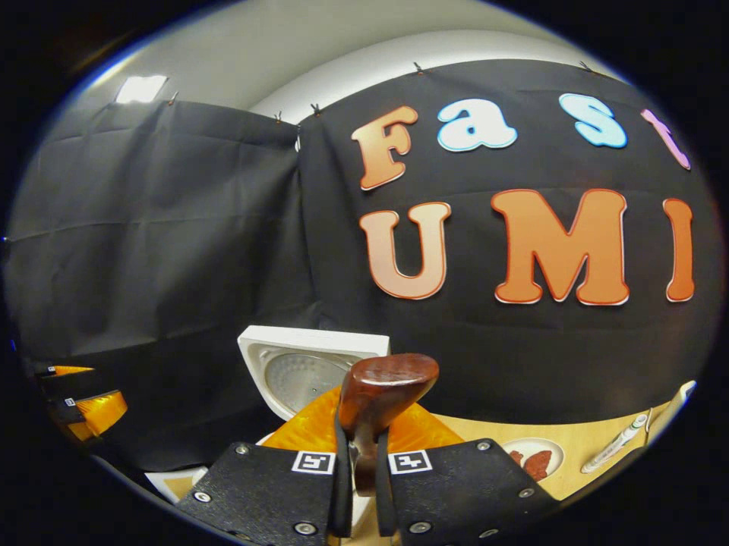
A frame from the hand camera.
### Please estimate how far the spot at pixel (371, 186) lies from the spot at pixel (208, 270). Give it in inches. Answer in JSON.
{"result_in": 25.6}

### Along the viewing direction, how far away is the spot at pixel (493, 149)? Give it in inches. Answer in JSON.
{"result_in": 19.9}

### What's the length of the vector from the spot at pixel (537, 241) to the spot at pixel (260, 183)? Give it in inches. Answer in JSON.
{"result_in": 40.9}

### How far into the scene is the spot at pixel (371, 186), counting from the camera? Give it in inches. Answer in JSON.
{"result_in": 30.0}

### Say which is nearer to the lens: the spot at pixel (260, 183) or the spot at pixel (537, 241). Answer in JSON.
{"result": "spot at pixel (537, 241)"}

